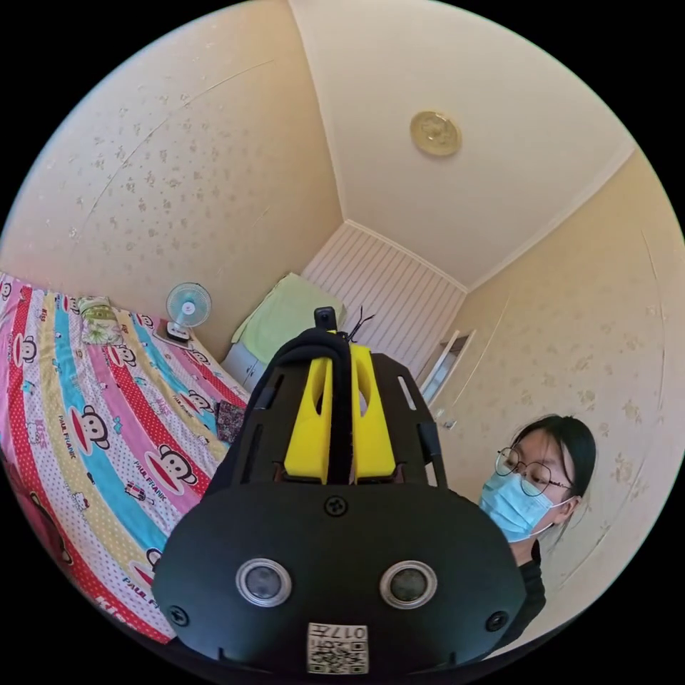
The distance from the surface at x=449, y=454 to the surface at x=276, y=316 is 1.97m.
The straight-line distance between the surface at x=240, y=332 and the surface at x=467, y=412 is 2.18m.
The depth at the surface at x=467, y=412 is 0.98m.
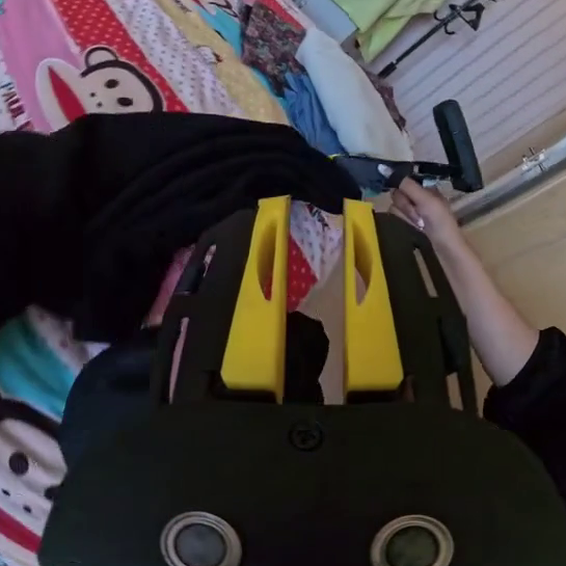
The distance from the surface at x=308, y=127 to the surface at x=468, y=81 is 1.62m.
The straight-line distance between the surface at x=426, y=50 and the surface at x=78, y=100 is 1.88m.
The depth at the surface at x=369, y=88 is 0.50m.
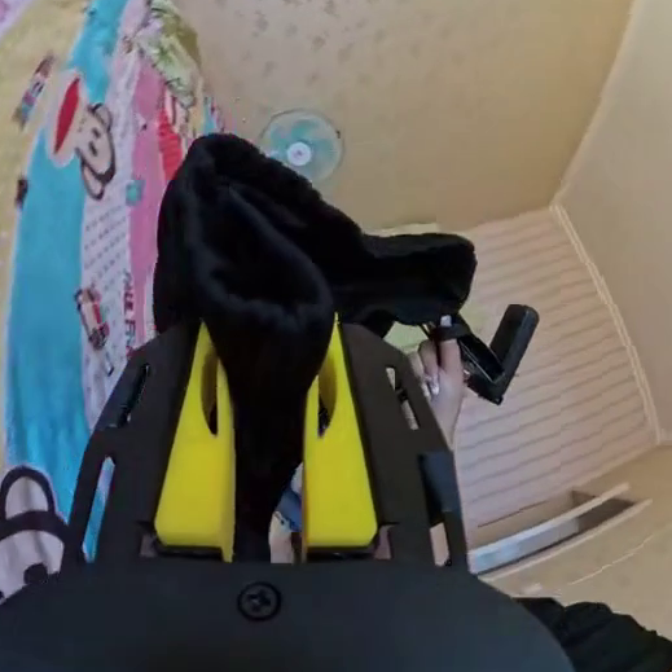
The distance from the surface at x=365, y=183 to the surface at x=385, y=12 is 0.92m.
The straight-line distance between the surface at x=544, y=345 and the surface at x=570, y=167 is 1.20m.
The depth at the surface at x=512, y=245 is 2.47m.
